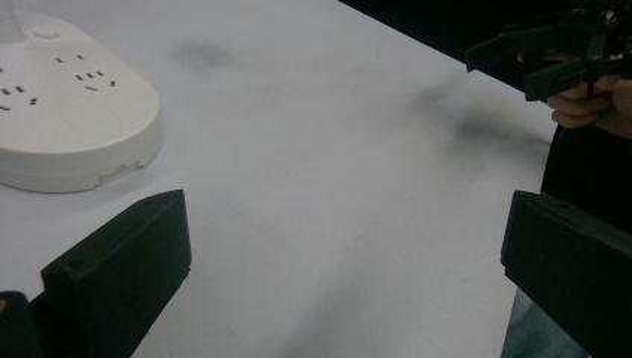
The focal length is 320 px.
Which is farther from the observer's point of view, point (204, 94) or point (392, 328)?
point (204, 94)

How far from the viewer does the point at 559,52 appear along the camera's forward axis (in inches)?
11.86

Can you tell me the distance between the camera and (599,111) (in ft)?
1.027

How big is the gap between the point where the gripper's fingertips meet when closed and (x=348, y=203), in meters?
0.121

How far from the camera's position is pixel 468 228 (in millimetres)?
248

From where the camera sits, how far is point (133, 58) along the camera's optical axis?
29.3cm

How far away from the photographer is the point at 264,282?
0.566 feet

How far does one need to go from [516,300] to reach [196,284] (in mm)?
198

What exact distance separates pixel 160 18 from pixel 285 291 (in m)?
0.353

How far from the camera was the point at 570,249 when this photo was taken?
6.8 cm

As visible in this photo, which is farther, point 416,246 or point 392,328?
point 416,246

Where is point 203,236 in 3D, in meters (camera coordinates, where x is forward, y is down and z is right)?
(0.182, 0.033, -0.063)

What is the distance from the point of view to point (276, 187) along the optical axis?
0.741 ft

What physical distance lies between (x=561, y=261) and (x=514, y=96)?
1.745ft

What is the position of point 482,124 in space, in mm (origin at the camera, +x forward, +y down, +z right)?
(395, -66, 206)

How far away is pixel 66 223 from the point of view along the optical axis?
0.547 ft

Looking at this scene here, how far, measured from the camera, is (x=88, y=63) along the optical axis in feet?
0.715

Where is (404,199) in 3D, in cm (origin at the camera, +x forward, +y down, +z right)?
(25.3, 1.6, 7.1)

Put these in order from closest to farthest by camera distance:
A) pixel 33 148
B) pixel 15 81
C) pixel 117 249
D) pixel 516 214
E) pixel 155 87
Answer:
pixel 117 249, pixel 516 214, pixel 33 148, pixel 15 81, pixel 155 87

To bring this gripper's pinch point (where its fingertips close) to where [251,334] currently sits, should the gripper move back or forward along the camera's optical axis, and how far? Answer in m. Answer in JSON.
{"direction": "forward", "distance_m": 0.039}

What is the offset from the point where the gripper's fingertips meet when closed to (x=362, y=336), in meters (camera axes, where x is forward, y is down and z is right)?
(0.053, 0.075, 0.014)

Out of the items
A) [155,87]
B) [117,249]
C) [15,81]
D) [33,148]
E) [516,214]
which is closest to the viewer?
[117,249]

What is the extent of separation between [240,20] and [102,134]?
0.314 meters

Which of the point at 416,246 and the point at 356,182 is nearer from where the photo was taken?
the point at 416,246

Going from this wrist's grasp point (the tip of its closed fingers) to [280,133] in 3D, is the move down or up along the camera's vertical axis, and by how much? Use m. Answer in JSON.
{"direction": "up", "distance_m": 0.044}

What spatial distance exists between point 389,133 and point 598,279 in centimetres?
26.5

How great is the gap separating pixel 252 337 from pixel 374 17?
0.723m
